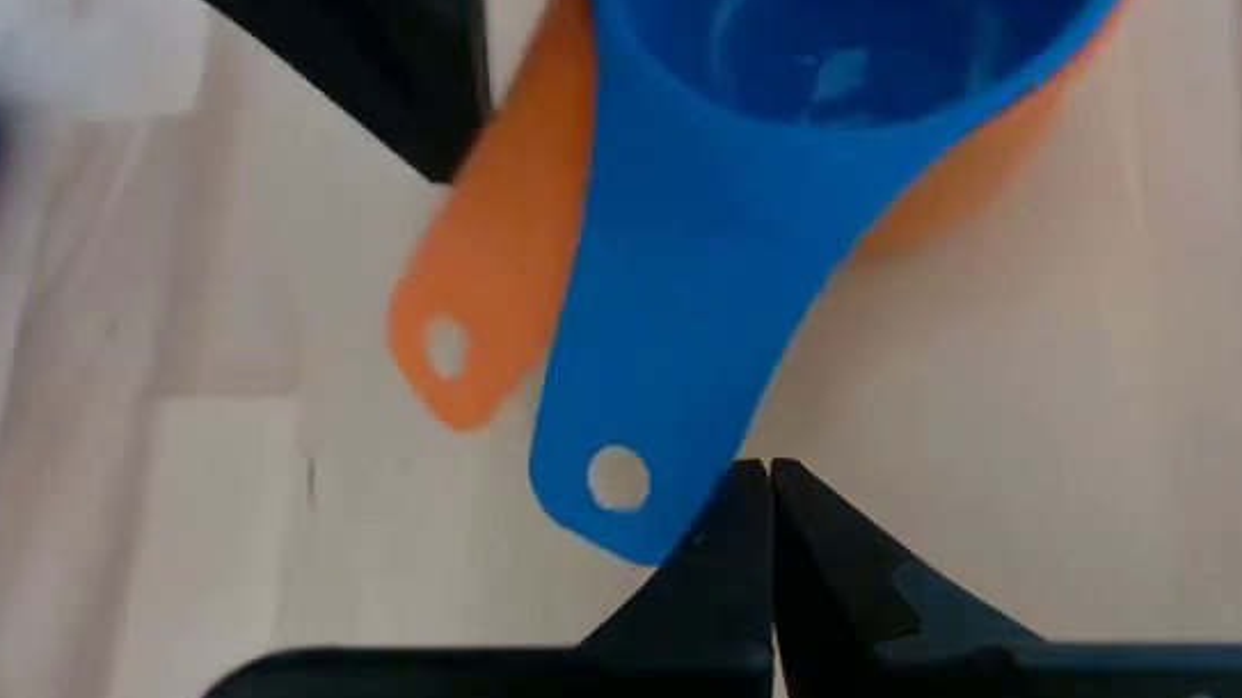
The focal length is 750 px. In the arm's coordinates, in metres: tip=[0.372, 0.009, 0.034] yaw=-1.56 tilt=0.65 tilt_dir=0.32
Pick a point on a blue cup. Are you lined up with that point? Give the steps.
Blue cup: at (808, 62)
Spot straight below the gripper: (804, 507)
Offset right in the picture: about 0.006 m
Offset up in the picture: about 0.088 m
Picture right, in the arm's axes = (cos(yaw), sin(yaw)) = (cos(-1.56), sin(-1.56)) = (0.011, -1.000)
Picture up, in the arm's axes = (-sin(yaw), cos(yaw)) = (1.000, 0.011)
Move = offset right * picture right + offset up * picture up = 0.006 * (0.011, -1.000) + 0.088 * (1.000, 0.011) = (0.088, -0.005) m
New position = tip + move = (0.372, 0.009) + (0.088, -0.005) = (0.460, 0.004) m
Length of the move = sqrt(0.088^2 + (-0.005)^2) = 0.088 m
Lined up (within 0.02 m)? 0.088 >= 0.02, so no
